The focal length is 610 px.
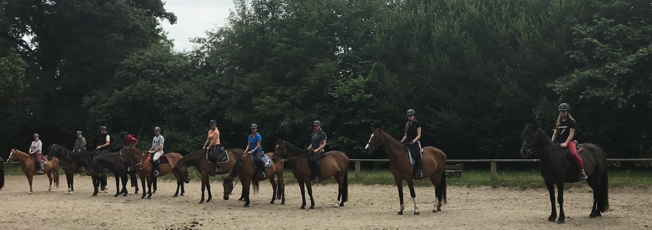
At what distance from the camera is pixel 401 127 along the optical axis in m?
30.4

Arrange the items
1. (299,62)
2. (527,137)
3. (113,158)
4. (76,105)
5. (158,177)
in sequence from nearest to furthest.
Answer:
1. (527,137)
2. (113,158)
3. (158,177)
4. (299,62)
5. (76,105)

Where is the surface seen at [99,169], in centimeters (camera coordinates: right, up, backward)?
(-731, -176, -1974)

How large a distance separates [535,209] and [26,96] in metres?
35.6

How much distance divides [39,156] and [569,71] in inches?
848

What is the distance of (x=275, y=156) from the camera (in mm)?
15719

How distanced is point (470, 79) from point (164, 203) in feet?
56.0

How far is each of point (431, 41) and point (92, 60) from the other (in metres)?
23.7

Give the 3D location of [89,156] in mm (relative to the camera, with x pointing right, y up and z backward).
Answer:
(-7879, -1377, -20475)

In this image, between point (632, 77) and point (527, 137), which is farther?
point (632, 77)

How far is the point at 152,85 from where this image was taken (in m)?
37.8

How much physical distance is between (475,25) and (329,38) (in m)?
8.43

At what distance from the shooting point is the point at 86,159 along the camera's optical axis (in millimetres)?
20335

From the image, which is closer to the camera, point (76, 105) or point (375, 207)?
point (375, 207)

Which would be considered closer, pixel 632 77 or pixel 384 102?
pixel 632 77

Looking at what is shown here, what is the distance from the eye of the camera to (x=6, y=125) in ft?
131

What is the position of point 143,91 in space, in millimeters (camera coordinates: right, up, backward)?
(-11198, 1440, -37505)

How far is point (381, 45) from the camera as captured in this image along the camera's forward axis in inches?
1265

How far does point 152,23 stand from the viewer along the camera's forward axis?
138 ft

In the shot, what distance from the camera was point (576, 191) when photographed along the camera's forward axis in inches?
717

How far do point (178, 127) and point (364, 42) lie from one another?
12.9 meters

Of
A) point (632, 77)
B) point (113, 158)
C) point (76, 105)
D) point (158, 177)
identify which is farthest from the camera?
point (76, 105)

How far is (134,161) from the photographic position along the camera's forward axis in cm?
1900
